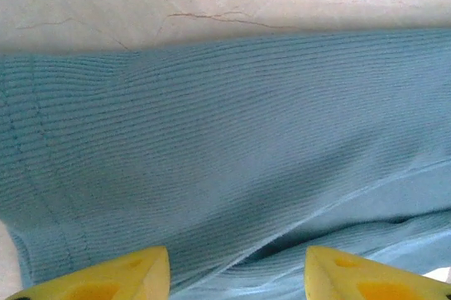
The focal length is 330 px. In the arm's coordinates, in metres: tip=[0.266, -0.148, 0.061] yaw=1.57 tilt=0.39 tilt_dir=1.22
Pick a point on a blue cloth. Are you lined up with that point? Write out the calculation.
Blue cloth: at (236, 154)
Going straight down, the gripper lands at: (205, 194)
Gap right in the picture ≈ 0.013 m
Gap up in the picture ≈ 0.014 m
Picture right, in the arm's axes = (cos(yaw), sin(yaw)) = (cos(1.57), sin(1.57)) = (0.001, 1.000)
Picture up, in the arm's axes = (-sin(yaw), cos(yaw)) = (-1.000, 0.001)
Move = gap right × picture right + gap up × picture up = 0.013 × (0.001, 1.000) + 0.014 × (-1.000, 0.001) = (-0.014, 0.013) m
Goal = tip + move = (0.266, -0.148) + (-0.014, 0.013) = (0.252, -0.135) m
Length of the move = √((-0.014)² + 0.013²) = 0.019 m
Lined up (within 0.02 m)? 0.019 < 0.02, so yes
